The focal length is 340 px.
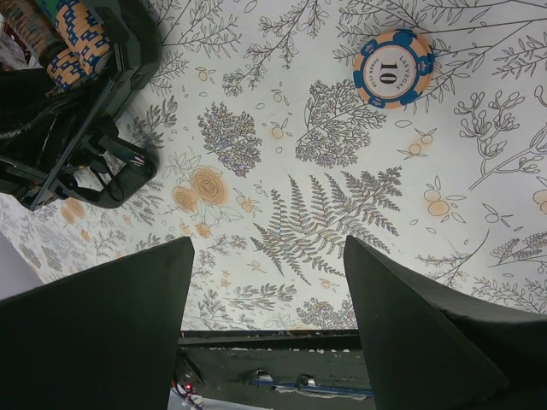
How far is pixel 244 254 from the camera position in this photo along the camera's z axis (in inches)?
13.23

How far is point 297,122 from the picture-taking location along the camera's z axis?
236 millimetres

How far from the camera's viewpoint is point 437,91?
0.185 meters

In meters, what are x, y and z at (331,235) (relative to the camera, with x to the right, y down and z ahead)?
(0.048, 0.024, 0.271)

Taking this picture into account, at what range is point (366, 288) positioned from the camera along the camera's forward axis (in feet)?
0.378

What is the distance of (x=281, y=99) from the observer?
0.233m

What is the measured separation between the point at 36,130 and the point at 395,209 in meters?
0.279

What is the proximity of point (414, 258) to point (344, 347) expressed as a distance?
140 millimetres

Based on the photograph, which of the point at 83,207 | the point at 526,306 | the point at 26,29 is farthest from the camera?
the point at 83,207

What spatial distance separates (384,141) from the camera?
0.213 meters

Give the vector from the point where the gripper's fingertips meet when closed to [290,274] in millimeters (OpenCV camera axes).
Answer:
(19, 47, 169)

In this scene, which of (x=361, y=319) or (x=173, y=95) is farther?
(x=173, y=95)

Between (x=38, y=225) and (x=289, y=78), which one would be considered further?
(x=38, y=225)

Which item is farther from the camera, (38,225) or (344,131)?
(38,225)

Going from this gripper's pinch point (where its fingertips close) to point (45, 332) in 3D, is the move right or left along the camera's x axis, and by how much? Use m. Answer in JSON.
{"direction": "left", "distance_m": 0.033}

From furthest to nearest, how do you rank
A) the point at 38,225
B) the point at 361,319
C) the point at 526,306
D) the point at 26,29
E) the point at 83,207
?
the point at 38,225, the point at 83,207, the point at 26,29, the point at 526,306, the point at 361,319

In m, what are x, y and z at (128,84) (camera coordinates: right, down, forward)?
(-0.108, -0.092, 0.250)

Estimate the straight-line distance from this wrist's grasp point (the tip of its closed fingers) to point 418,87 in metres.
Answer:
0.119

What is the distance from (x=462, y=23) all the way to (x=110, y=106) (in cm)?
24.7

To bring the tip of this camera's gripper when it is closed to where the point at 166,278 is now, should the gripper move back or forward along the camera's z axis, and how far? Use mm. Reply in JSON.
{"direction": "back", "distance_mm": 39}

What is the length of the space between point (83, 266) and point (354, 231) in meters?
0.488

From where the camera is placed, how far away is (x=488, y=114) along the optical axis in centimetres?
17.8

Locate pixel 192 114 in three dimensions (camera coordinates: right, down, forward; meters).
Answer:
(-0.066, -0.076, 0.278)

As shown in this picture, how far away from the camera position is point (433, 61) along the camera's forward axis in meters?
0.174

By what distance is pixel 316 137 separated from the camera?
0.234 meters

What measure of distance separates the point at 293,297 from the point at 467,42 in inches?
9.95

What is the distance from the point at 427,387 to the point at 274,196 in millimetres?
214
